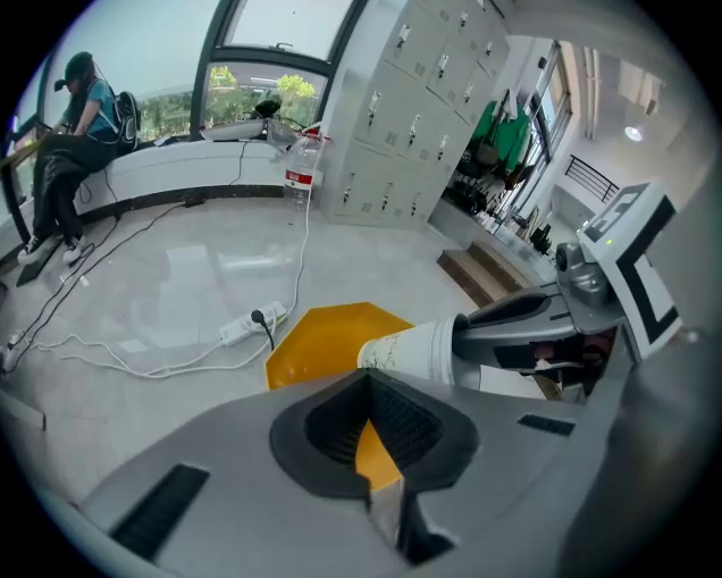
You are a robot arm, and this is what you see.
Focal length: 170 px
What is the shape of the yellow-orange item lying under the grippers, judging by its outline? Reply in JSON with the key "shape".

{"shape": "polygon with angled corners"}

What depth would a depth sensor at the camera report for the white power strip @ (x=248, y=329)? Report lengths in centimeters. Answer in JSON.

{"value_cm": 41.4}

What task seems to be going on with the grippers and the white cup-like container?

Handling a white cup-like container

Range to pixel (x=505, y=383)? Report lengths in centimeters. Answer in JSON.

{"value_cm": 57.5}

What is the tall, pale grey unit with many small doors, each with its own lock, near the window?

It is a set of storage lockers.

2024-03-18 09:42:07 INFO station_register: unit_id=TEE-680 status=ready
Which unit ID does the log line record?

The log line records the unit ID TEE-680.

